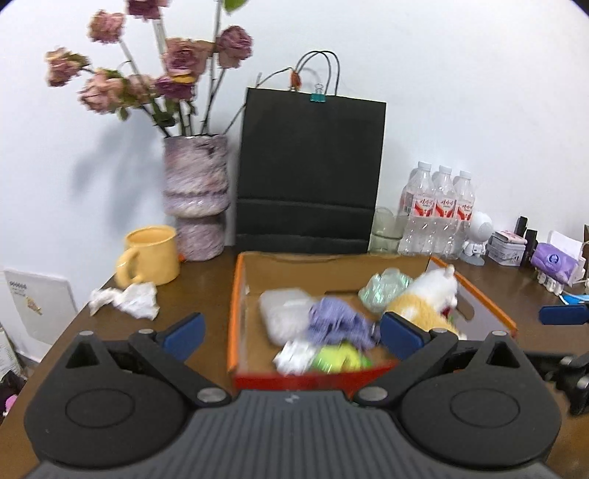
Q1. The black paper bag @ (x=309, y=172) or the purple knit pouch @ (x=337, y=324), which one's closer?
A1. the purple knit pouch

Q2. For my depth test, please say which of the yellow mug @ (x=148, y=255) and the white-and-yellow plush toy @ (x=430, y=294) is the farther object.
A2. the yellow mug

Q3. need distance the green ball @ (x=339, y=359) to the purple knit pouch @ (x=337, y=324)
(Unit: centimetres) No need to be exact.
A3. 4 centimetres

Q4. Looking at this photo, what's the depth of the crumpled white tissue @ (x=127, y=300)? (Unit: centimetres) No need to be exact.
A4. 34 centimetres

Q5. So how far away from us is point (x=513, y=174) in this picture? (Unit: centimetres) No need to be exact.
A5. 60 centimetres

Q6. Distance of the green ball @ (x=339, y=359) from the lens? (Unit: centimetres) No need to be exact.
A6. 26 centimetres

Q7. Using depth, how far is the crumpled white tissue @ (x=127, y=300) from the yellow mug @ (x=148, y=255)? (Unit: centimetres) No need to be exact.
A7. 8 centimetres

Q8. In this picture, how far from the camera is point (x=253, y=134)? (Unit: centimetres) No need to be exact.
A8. 44 centimetres

